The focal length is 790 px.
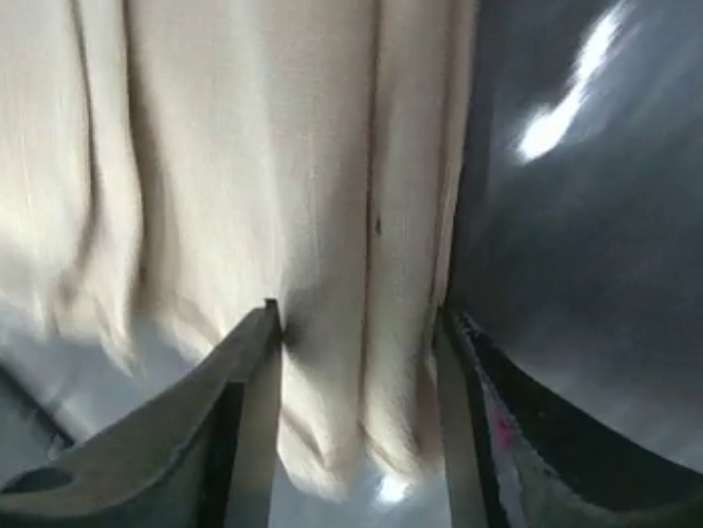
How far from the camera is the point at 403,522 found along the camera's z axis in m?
0.188

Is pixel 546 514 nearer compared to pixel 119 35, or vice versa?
pixel 546 514

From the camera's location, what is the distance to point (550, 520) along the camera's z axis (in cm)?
6.2

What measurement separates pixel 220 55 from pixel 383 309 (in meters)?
0.060

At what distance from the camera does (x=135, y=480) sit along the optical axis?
0.075 meters

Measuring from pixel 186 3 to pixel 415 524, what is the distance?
0.127 meters

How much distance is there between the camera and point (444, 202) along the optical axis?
0.463 ft

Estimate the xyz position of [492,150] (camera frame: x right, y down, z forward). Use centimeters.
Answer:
(2.4, -1.9, 13.3)

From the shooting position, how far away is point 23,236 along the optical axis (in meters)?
0.223

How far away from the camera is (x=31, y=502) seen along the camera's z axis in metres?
0.066

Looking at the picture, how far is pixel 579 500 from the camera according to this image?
0.206 feet

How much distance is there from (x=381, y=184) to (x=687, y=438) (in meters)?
0.068

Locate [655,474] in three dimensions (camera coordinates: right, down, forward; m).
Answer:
(0.028, 0.020, 0.074)

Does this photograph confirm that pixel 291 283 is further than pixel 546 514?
Yes

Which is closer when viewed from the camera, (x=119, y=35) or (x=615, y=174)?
(x=615, y=174)

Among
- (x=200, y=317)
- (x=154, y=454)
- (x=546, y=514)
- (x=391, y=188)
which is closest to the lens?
(x=546, y=514)

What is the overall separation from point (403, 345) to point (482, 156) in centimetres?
4.2

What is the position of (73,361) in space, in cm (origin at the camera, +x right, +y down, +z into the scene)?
(-9.5, 3.3, 27.3)

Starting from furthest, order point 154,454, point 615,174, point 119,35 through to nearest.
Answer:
1. point 119,35
2. point 615,174
3. point 154,454

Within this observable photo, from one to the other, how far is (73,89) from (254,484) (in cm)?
11.9

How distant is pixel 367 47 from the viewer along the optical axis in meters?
0.136

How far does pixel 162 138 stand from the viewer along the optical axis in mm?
181
